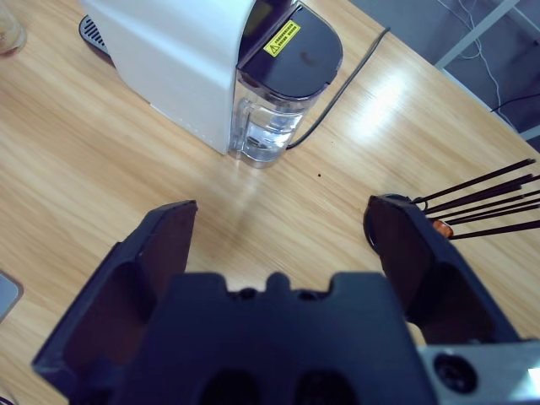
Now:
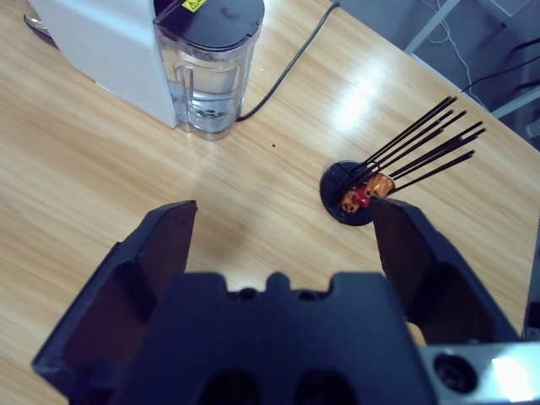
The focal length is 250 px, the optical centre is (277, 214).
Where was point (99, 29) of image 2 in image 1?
[170, 63]
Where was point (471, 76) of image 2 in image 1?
[500, 95]
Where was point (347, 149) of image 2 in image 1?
[391, 181]
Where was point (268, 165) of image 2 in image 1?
[313, 195]
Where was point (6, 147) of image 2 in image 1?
[59, 165]
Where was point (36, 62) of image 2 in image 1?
[90, 77]
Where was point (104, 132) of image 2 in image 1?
[157, 155]
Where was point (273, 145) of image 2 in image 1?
[319, 175]
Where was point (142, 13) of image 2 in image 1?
[226, 57]
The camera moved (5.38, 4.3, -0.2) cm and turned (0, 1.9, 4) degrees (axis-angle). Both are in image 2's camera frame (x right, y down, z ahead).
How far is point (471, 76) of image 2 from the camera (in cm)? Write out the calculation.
In image 1: (500, 95)
Lens distortion: too large to triangulate
Estimated depth ≈ 172.9 cm
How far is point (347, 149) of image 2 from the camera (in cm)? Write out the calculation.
In image 1: (391, 181)
Lens distortion: small
With the camera's turn undone = (391, 181) rotated by (0, -1.9, -4) degrees = (379, 174)
Shift in x = 379 - 347 = 32 px
Pixels from centre = 379 - 277 = 102 px
Depth = (focal length * move right - pixels from centre * move ahead) / shift = (250 * 5.38 - 102 * (-0.2)) / 32 = (1345 - (-20.4)) / 32 = 1365.4 / 32 = 42.7 cm
